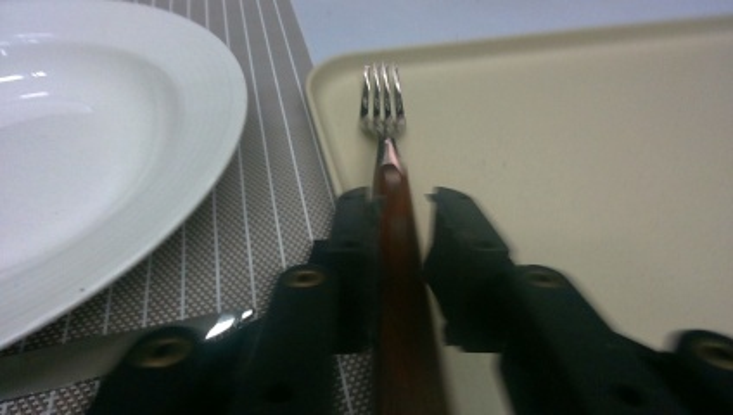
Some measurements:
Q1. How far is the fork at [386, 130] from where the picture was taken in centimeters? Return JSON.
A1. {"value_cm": 18.9}

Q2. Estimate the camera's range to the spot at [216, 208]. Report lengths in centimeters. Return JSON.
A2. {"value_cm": 16.4}

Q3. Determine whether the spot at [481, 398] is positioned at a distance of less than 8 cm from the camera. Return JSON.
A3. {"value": false}

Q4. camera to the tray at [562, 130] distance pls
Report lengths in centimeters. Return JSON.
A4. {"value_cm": 20.7}

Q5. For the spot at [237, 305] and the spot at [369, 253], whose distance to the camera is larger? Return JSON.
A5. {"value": "spot at [237, 305]"}

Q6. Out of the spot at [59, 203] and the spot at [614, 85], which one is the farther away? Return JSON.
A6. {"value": "spot at [614, 85]"}

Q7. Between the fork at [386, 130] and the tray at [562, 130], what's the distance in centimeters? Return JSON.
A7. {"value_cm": 10.1}

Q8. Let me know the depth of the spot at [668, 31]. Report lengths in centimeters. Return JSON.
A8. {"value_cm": 27.5}

